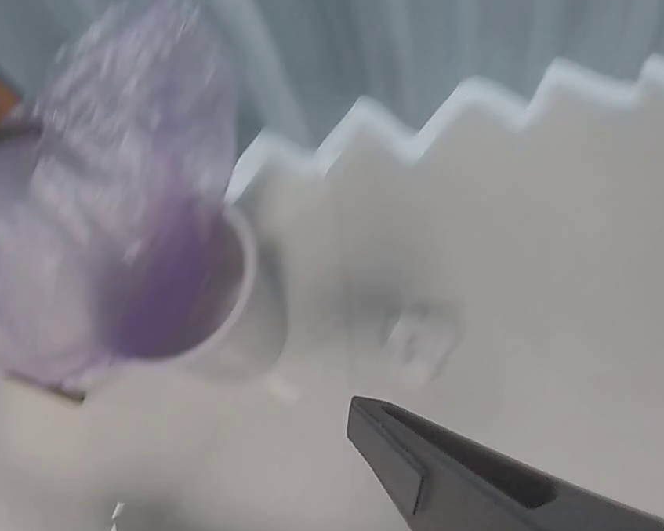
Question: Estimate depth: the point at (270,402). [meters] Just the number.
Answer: 0.593

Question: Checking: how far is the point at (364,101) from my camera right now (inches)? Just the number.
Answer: 28.5

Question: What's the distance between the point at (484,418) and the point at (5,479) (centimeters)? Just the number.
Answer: 81.3

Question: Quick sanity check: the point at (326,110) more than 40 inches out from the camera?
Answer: no

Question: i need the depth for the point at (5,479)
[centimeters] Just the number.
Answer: 56.1

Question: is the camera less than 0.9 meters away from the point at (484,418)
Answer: yes

